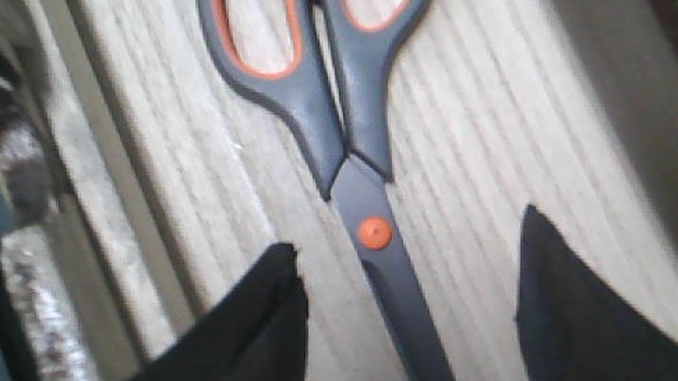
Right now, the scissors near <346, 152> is 10.2 centimetres from the gripper tips.
